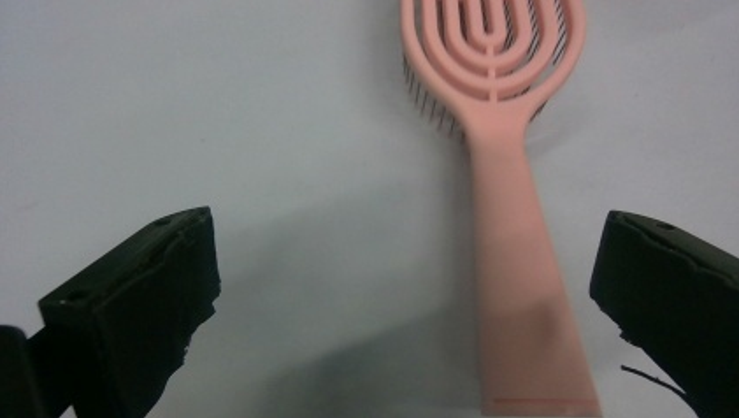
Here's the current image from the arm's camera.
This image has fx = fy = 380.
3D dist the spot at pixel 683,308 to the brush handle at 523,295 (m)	0.04
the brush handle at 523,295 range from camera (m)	0.11
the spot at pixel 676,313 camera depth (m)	0.07
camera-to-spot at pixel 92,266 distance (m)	0.06
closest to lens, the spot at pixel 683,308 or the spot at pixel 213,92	spot at pixel 683,308
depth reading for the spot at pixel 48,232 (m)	0.16
